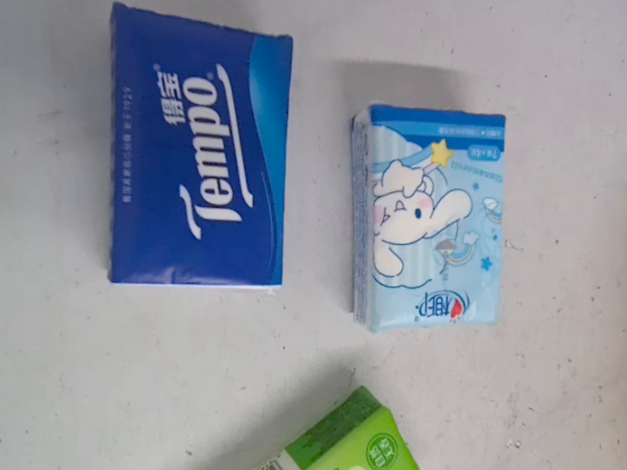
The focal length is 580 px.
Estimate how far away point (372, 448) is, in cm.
20.3
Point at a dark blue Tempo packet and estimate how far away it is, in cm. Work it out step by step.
Position in the image: (198, 74)
Edges: (113, 142), (285, 149)
Size in pixels = √((285 − 113)² + (149 − 142)²) = 172 px
Physical size ≈ 5.0 cm
Distance from the camera = focal length × physical size / size in pixels = 580 × 5.0 / 172 = 16.9 cm
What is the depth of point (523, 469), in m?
0.27
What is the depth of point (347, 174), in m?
0.22
